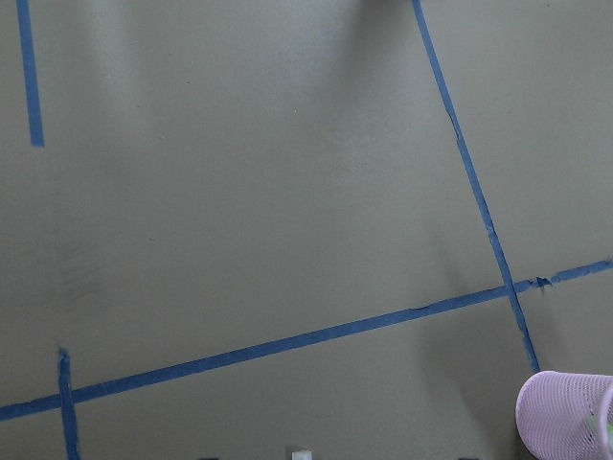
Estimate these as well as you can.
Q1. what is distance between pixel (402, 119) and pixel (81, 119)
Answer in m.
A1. 0.305 m

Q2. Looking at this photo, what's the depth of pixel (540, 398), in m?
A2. 0.392 m

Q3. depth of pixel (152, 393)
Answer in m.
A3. 0.348 m

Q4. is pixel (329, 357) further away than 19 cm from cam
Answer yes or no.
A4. yes

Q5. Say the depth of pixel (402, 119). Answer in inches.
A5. 18.2 in

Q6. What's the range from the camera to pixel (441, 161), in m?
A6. 0.459 m

